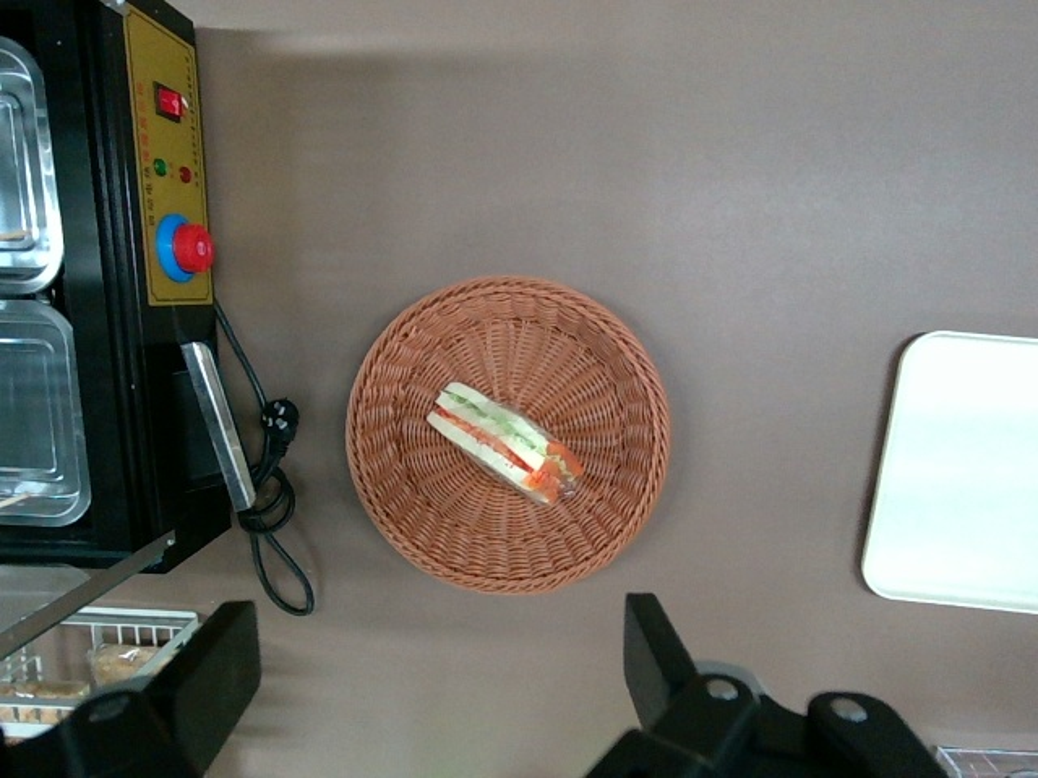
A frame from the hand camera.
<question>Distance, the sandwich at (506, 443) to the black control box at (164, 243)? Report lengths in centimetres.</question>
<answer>33.1 centimetres.</answer>
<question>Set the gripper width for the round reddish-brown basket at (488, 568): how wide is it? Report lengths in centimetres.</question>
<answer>29.7 centimetres.</answer>
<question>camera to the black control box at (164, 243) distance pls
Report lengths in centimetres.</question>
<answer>52.2 centimetres.</answer>
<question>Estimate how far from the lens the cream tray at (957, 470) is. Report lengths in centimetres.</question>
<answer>59.2 centimetres.</answer>
